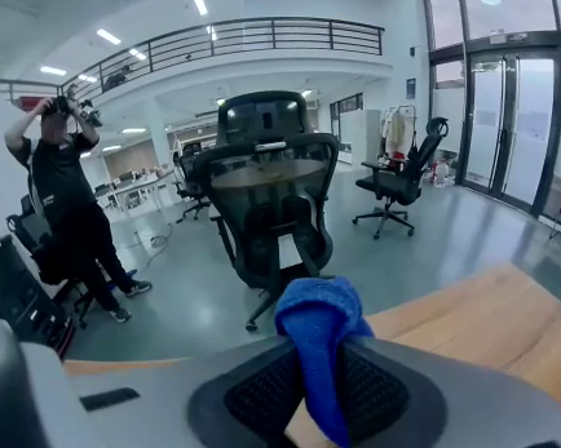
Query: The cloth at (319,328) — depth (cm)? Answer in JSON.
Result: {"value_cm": 9}
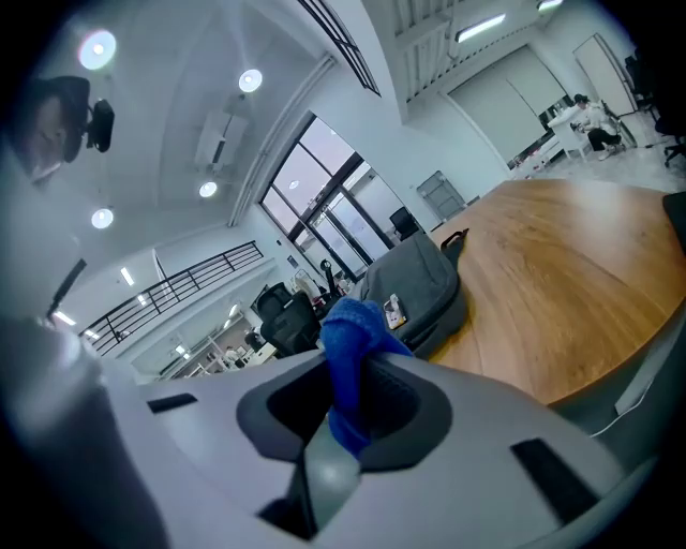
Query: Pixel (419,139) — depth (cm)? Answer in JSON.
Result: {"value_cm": 269}
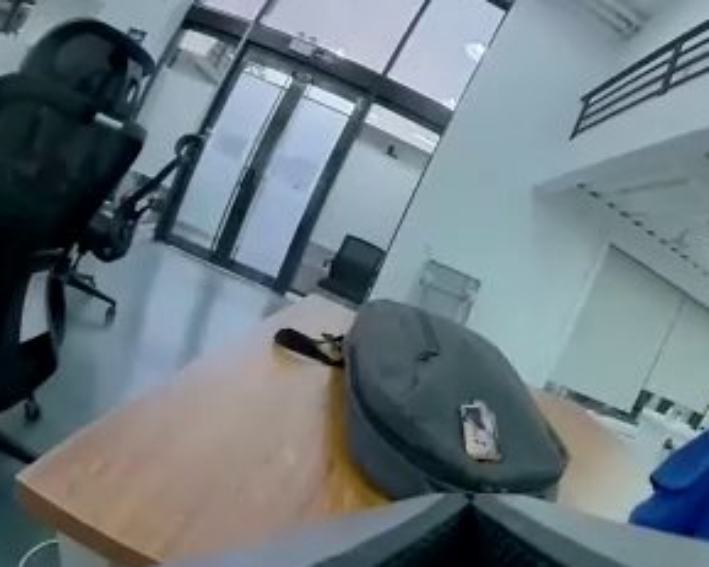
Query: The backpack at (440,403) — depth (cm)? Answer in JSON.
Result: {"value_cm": 39}
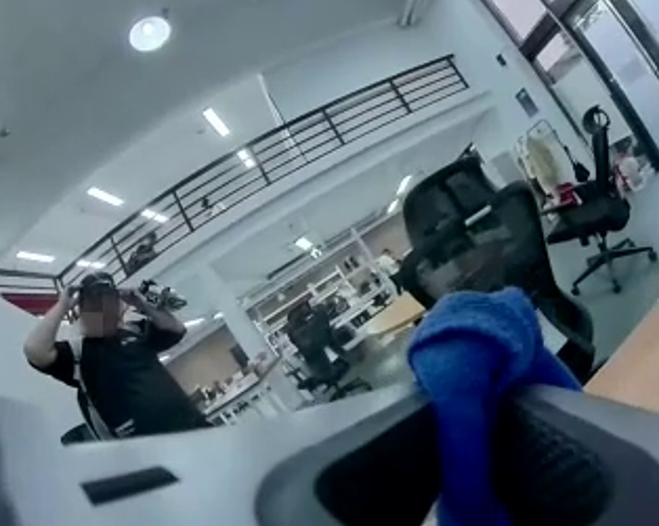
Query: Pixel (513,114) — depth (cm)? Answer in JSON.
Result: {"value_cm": 420}
